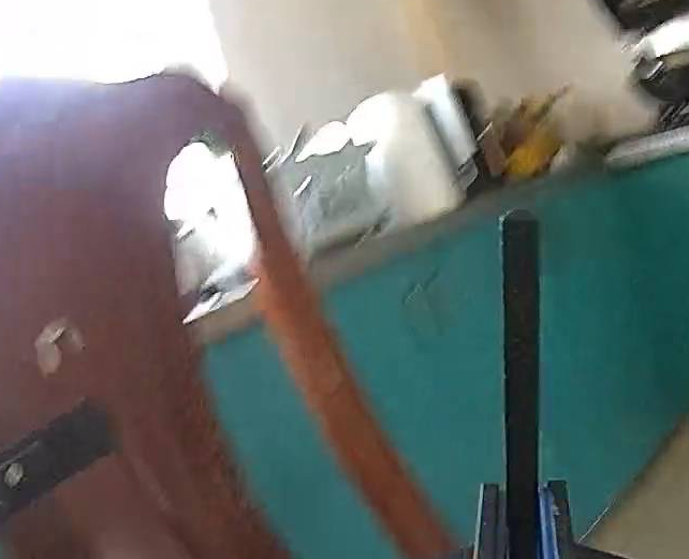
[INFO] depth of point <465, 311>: 115 centimeters.
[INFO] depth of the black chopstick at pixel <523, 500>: 11 centimeters.
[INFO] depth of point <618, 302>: 146 centimeters.
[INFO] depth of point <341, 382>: 49 centimeters.
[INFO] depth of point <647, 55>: 146 centimeters.
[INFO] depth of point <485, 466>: 112 centimeters.
